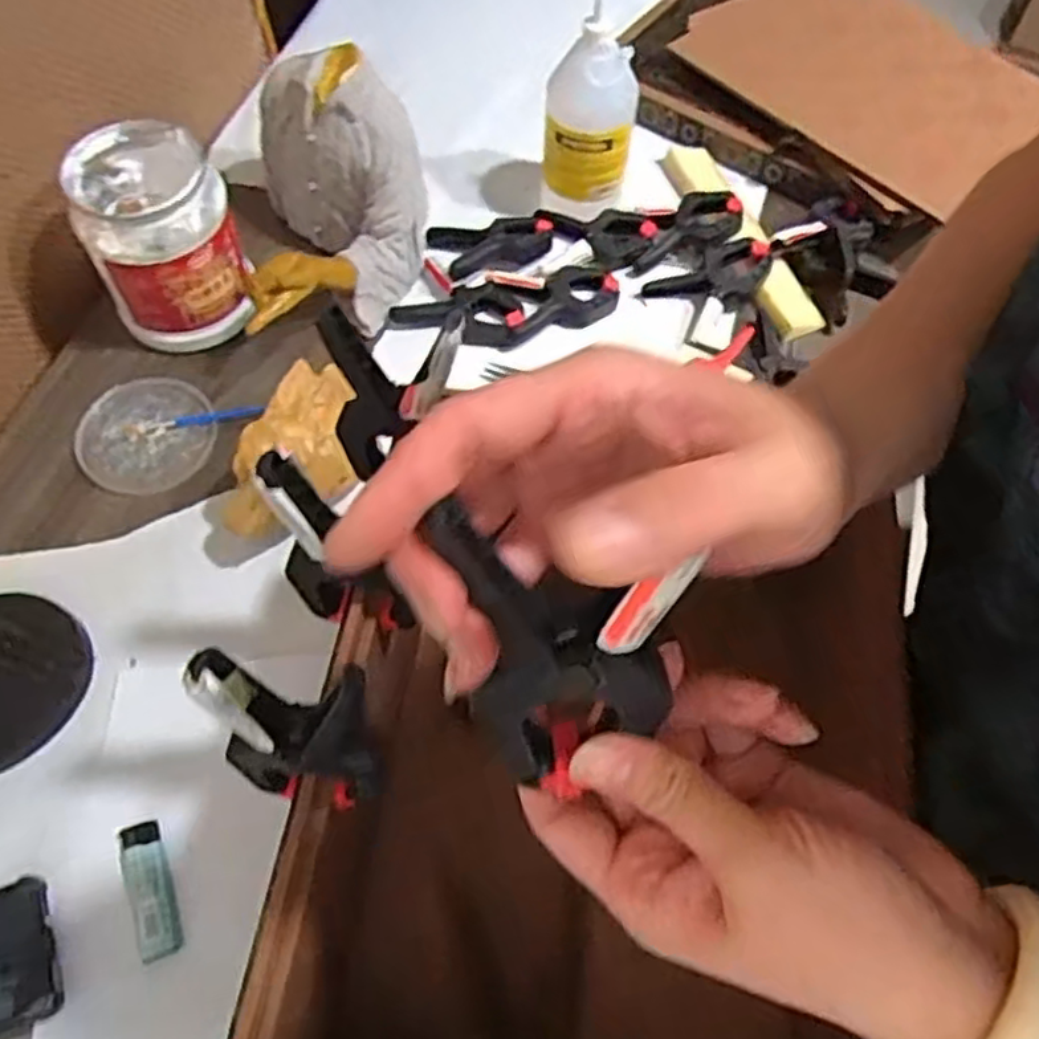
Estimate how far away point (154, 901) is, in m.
0.513
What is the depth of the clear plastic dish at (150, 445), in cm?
67.6
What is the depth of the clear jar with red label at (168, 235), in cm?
67.5
